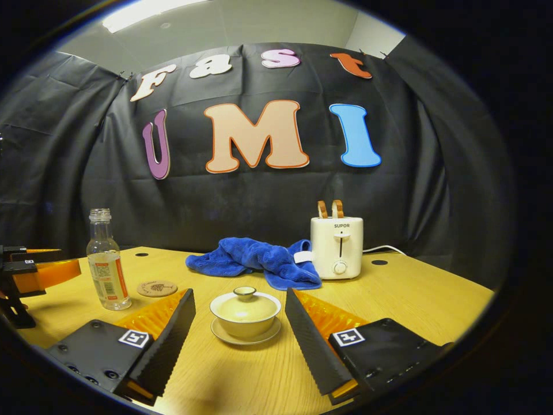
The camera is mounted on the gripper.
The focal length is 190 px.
(1) Say whether the point at 193,188 is located less than 100 cm from the camera that shot this.
A: No B: Yes
Solution: B
(2) What depth does the camera see the point at 378,253 at?
A: 65.8 cm B: 137.4 cm
Solution: A
(3) Please tell me the depth of the point at 283,143 as seen from the camera.
A: 66.7 cm B: 32.8 cm C: 16.2 cm D: 8.0 cm
Solution: A
